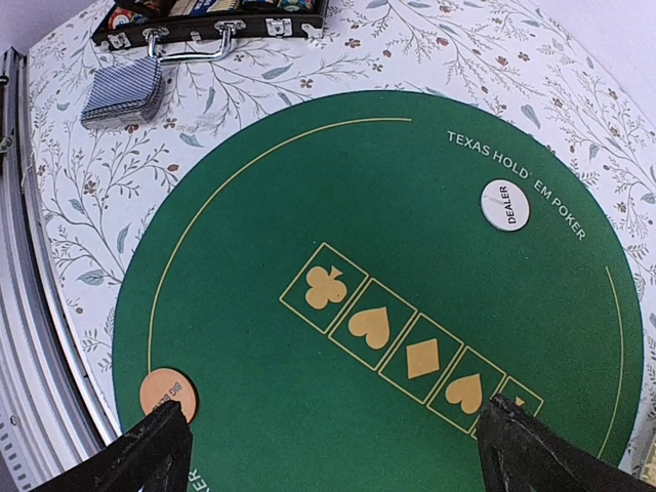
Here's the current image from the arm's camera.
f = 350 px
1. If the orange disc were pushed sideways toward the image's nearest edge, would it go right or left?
Left
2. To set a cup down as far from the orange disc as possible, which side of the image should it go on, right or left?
Right
